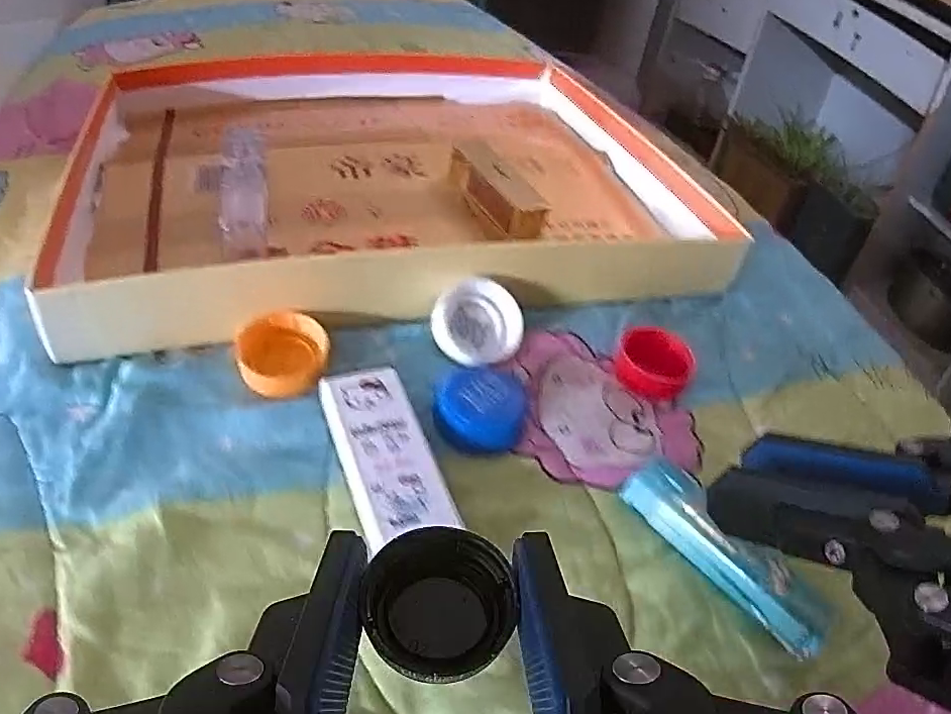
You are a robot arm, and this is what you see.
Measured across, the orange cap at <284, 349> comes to 0.03 metres.
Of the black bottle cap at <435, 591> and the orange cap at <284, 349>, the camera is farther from the orange cap.
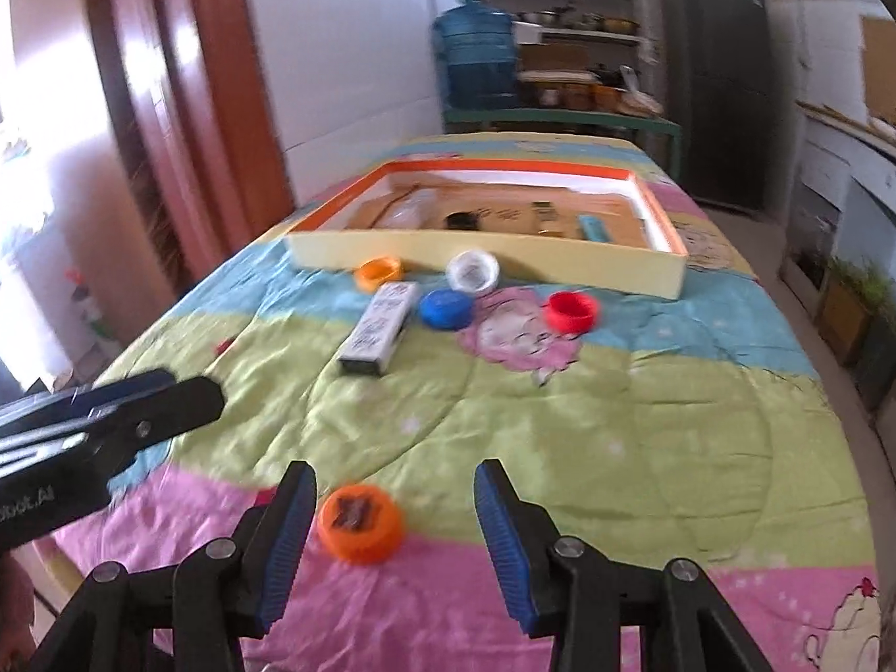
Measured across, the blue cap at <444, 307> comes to 0.03 metres.
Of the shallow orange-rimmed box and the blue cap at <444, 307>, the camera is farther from the shallow orange-rimmed box.
